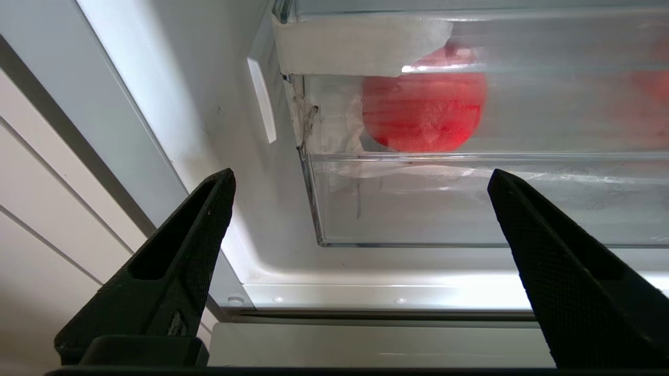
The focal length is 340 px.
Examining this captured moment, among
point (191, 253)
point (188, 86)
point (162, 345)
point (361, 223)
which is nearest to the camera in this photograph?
point (162, 345)

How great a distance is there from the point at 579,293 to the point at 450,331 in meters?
0.171

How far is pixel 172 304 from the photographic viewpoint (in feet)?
0.250

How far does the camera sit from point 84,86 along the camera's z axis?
0.106 m

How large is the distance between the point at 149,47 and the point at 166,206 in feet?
0.245

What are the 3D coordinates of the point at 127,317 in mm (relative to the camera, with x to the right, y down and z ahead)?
(-41, 26, 67)

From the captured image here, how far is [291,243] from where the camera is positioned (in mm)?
206

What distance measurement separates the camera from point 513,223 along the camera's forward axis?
10.8 cm

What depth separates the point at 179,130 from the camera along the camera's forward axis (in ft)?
0.416

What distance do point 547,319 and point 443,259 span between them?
4.78 inches

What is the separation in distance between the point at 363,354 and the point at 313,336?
1.40 inches

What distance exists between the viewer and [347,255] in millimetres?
212

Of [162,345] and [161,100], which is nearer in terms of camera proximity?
[162,345]

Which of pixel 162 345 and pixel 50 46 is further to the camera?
pixel 50 46

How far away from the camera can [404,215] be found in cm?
21.6

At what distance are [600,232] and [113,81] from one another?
27.3 centimetres

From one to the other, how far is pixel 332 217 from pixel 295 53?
115mm

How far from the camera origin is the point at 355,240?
221mm

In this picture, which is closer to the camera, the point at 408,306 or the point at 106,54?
the point at 106,54

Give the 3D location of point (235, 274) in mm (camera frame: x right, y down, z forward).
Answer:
(-60, 54, 207)

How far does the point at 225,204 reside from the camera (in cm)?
11.4

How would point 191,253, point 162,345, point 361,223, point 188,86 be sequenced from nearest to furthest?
point 162,345 < point 191,253 < point 188,86 < point 361,223

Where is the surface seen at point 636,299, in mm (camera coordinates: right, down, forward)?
(63, 24, 71)
